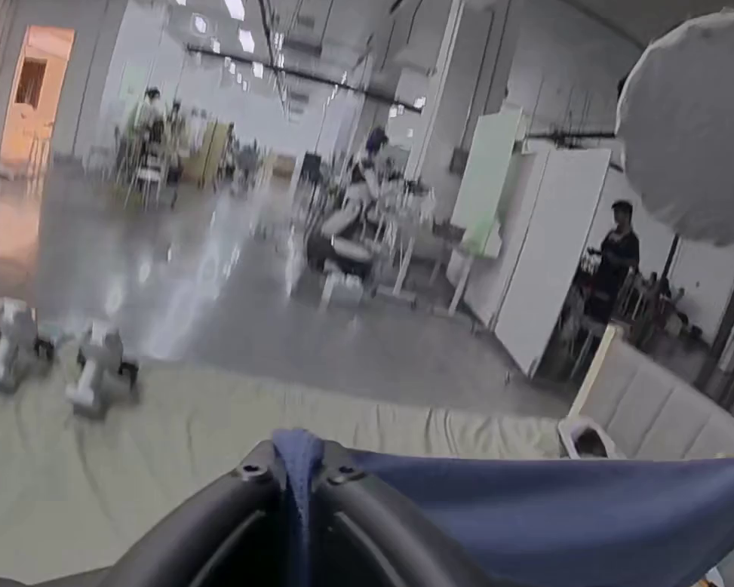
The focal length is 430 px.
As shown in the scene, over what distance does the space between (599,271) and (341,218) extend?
2.710 meters

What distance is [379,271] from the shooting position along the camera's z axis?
4.892m

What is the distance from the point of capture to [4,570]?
36.7 cm

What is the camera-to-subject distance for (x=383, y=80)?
6.890 meters

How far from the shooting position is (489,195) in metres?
4.186

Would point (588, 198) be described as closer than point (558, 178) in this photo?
Yes

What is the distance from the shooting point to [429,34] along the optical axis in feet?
21.041

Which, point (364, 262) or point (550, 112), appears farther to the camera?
point (550, 112)

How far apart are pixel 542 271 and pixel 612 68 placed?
5.760 m

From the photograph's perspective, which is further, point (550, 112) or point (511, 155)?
point (550, 112)

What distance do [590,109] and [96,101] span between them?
27.317 ft

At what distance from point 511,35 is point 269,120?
4.227 m

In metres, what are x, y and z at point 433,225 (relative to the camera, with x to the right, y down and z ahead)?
(0.649, -0.643, 4.091)

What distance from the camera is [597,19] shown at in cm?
583.3

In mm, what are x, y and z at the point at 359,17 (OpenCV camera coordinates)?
(8, -4938, 6676)

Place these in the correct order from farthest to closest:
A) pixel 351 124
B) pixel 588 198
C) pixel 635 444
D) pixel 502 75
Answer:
pixel 351 124 → pixel 502 75 → pixel 588 198 → pixel 635 444

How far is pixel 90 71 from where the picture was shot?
5132 millimetres

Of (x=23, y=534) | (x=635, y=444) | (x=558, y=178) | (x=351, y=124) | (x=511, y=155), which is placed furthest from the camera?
(x=351, y=124)

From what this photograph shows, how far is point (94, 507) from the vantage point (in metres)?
0.559

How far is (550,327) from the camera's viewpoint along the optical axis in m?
2.987

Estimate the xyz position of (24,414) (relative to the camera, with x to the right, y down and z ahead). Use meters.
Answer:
(-0.682, 0.266, 0.661)

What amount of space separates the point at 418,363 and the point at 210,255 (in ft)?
7.183

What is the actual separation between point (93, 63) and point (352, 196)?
4.872m
